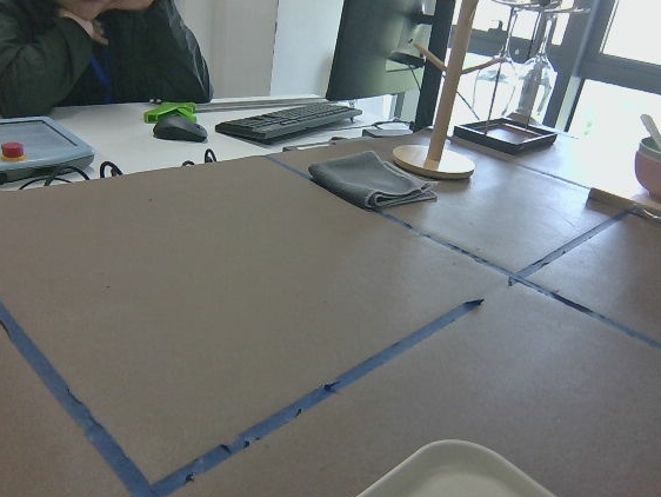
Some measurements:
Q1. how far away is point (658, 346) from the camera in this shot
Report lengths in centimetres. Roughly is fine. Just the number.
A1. 46

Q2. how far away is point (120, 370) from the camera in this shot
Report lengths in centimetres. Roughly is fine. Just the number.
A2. 34

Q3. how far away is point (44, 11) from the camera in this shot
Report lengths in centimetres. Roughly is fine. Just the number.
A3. 114

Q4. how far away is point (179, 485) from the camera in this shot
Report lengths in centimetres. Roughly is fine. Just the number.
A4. 27

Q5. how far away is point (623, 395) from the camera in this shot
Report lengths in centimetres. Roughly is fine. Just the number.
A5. 39

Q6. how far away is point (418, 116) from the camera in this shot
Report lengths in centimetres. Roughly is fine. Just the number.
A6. 120

